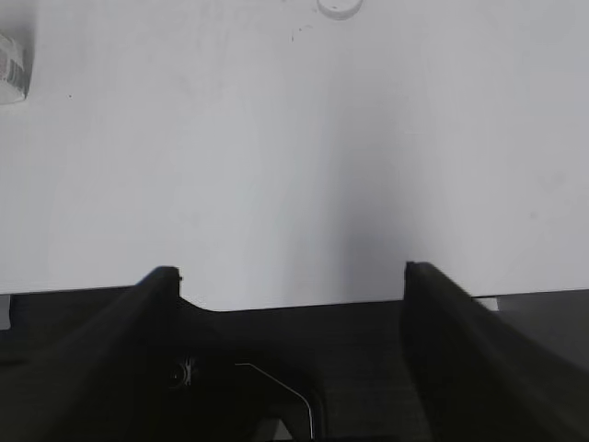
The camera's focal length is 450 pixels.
To center the bottle @ column 11, row 69 on the tool axis, the gripper moves 8.9in to the left and 0.7in up.
Along where the gripper points, the separation between its tips and the bottle @ column 11, row 69 is 11.7in.
